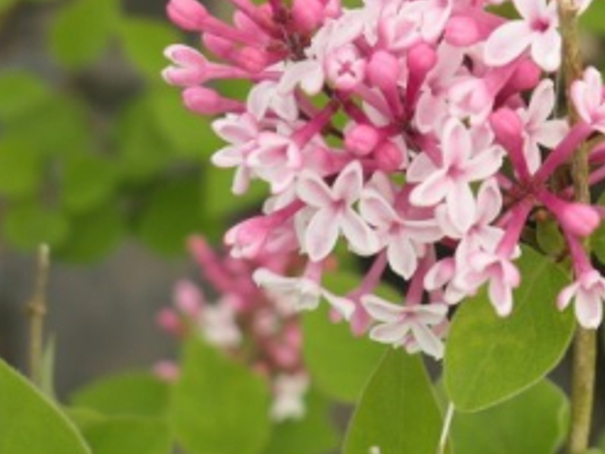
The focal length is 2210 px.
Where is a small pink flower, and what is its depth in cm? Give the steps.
Location: (454, 175)
Opposite edges: (439, 217), (471, 131)
Apparent span = √((471 − 439)² + (217 − 131)²) = 92 px
True span ≈ 1.2 cm
Distance = focal length × true span / apparent span = 2210 × 1.2 / 92 = 28.8 cm
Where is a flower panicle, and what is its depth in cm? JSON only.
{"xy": [483, 89], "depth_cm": 29.0}
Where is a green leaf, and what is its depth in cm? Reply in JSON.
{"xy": [395, 438], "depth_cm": 31.8}
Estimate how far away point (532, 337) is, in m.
0.304
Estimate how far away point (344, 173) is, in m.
0.295
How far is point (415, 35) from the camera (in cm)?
29.2
